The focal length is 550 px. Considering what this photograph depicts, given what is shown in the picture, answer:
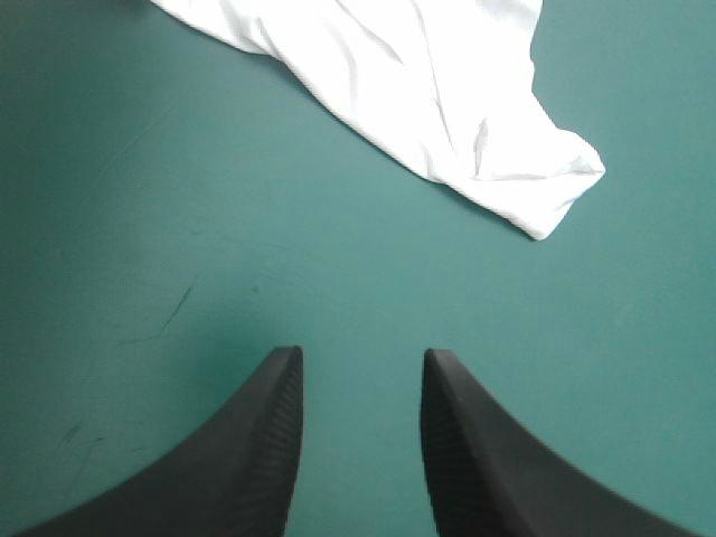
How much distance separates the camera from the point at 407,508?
1.032 feet

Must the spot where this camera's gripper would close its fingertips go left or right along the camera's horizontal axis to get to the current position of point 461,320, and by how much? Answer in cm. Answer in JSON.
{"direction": "right", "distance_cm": 6.3}

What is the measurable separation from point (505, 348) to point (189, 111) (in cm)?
23.5

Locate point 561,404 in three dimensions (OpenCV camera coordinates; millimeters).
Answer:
(127, 100, 345)

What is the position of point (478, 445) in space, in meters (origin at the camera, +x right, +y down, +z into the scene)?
(0.018, 0.030, 0.081)

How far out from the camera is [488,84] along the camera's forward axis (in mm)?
358

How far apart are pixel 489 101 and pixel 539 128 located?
1.45 inches

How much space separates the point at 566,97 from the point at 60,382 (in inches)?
13.76

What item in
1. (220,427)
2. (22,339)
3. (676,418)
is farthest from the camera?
(676,418)

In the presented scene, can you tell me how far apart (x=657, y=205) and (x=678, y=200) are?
17 millimetres

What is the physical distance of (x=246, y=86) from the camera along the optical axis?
12.90 inches

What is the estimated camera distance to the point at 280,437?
3.73 inches

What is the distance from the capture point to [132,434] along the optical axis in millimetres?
288

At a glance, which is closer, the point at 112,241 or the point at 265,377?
the point at 265,377

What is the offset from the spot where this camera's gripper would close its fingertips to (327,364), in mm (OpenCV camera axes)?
(-18, 37, 194)

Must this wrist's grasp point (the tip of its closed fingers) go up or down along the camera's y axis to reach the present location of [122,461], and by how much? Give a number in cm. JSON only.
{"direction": "down", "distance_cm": 8.0}

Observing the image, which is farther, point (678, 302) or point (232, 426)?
point (678, 302)

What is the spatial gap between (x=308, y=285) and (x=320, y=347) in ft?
0.118

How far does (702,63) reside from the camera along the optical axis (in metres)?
0.404

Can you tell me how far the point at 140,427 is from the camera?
289 mm

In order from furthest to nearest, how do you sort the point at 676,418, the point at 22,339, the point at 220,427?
the point at 676,418, the point at 22,339, the point at 220,427

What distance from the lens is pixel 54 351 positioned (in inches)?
11.26

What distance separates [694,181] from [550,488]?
1.277ft

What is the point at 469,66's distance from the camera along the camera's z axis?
356mm

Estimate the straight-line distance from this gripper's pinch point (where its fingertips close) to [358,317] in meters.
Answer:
0.202

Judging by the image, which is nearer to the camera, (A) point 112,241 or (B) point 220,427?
(B) point 220,427

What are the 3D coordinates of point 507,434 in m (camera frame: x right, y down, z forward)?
(0.023, 0.029, 0.085)
